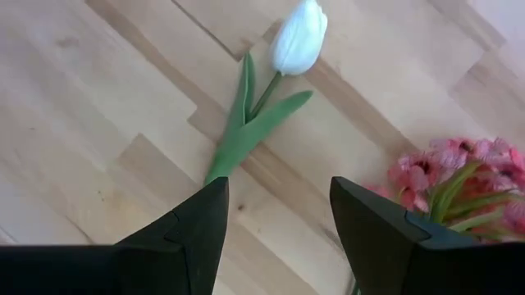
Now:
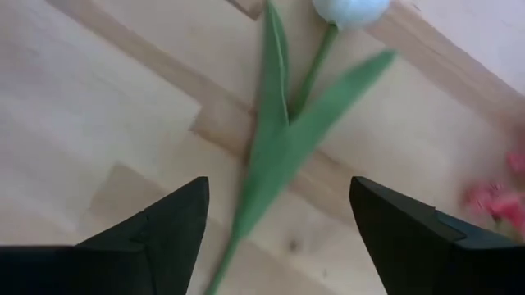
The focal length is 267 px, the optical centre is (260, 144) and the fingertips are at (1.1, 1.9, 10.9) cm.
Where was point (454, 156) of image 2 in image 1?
[351, 162]
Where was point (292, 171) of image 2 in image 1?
[244, 154]
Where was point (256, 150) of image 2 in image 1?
[224, 138]
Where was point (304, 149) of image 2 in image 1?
[253, 141]
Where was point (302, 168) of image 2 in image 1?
[251, 154]
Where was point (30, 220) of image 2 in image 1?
[79, 161]
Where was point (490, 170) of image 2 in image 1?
[376, 176]
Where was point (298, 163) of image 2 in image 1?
[248, 150]
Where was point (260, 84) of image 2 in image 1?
[234, 100]
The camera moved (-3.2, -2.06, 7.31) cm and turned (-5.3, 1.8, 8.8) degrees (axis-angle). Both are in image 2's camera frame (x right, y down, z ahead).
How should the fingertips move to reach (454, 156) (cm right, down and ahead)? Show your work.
Match in image 1: (351, 162)
Lens distortion: small
Without the rotation = (351, 162) rotated by (5.3, -1.8, -8.8) degrees = (342, 124)
Disparity in x = 342 − 454 = -112 px
Pixels from centre = 342 − 260 = 82 px
Depth = (focal length × move right − pixels from centre × move ahead) / disparity = (267 × (-3.2) − 82 × 7.31) / (-112) = (-854.4 − 599.42) / (-112) = -1453.82 / (-112) = 13.0 cm
Right of the camera = (x − centre x) × depth / focal length = (454 − 260) × 13.0 / 267 = 9.4 cm
Down from the camera = (y − centre y) × depth / focal length = (156 − 144) × 13.0 / 267 = 0.6 cm
From the fingertips = (right, down, depth) − fingertips = (9.4, 0.6, 13.0) − (1.1, 1.9, 10.9) = (8.3, -1.3, 2.1) cm
Would closing now pinch that exact spot? no
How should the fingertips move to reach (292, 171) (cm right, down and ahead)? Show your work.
Match in image 1: (244, 154)
Lens distortion: small
Without the rotation = (244, 154) rotated by (5.3, -1.8, -8.8) degrees = (235, 132)
Disparity in x = 235 − 292 = -57 px
Pixels from centre = 235 − 260 = -25 px
Depth = (focal length × move right − pixels from centre × move ahead) / disparity = (267 × (-3.2) − (-25) × 7.31) / (-57) = (-854.4 − (-182.75)) / (-57) = -671.65 / (-57) = 11.8 cm
Right of the camera = (x − centre x) × depth / focal length = (292 − 260) × 11.8 / 267 = 1.4 cm
Down from the camera = (y − centre y) × depth / focal length = (171 − 144) × 11.8 / 267 = 1.2 cm
From the fingertips = (right, down, depth) − fingertips = (1.4, 1.2, 11.8) − (1.1, 1.9, 10.9) = (0.3, -0.7, 0.9) cm
Would closing now pinch that exact spot? maybe
